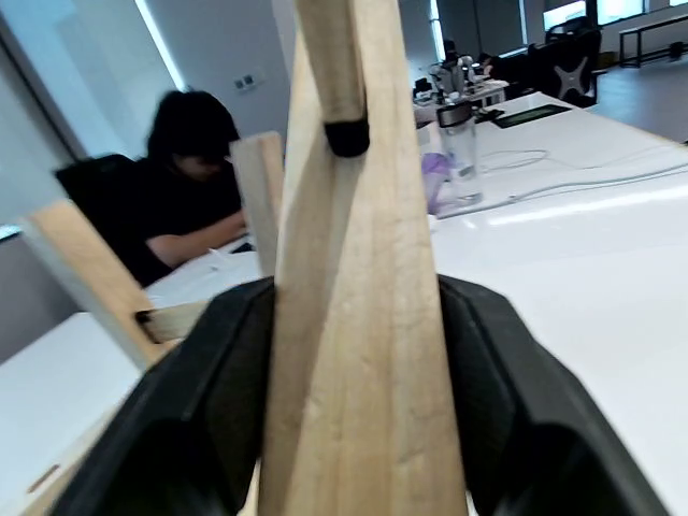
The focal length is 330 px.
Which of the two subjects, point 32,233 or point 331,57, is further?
point 32,233

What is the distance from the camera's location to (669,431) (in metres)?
0.20

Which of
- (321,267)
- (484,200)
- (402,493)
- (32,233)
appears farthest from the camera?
(484,200)

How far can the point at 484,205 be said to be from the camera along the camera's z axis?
24.58 inches

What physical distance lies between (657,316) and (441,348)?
1.056 feet

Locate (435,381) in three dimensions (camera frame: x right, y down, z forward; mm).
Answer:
(19, 23, 71)

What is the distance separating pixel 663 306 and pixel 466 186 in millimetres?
414

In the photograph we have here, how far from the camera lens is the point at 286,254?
0.294 feet

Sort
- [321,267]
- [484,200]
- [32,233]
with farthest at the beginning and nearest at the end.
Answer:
[484,200]
[32,233]
[321,267]

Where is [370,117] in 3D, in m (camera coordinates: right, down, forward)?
(0.007, -0.047, 0.099)

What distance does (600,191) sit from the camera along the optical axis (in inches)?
20.60

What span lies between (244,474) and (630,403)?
27.2cm

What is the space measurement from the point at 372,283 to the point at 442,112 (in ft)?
2.06

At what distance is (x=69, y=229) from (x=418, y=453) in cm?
28.8

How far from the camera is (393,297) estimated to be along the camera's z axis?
0.264ft

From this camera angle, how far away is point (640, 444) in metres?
0.20

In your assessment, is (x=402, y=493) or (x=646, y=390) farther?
(x=646, y=390)

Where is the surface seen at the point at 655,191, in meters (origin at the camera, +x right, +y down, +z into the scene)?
(0.445, -0.119, 0.470)

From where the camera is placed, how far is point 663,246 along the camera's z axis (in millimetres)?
357

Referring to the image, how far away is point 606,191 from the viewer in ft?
1.69

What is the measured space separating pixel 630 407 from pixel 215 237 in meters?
1.00

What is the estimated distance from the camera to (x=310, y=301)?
0.272 ft

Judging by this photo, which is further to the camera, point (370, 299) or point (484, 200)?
point (484, 200)
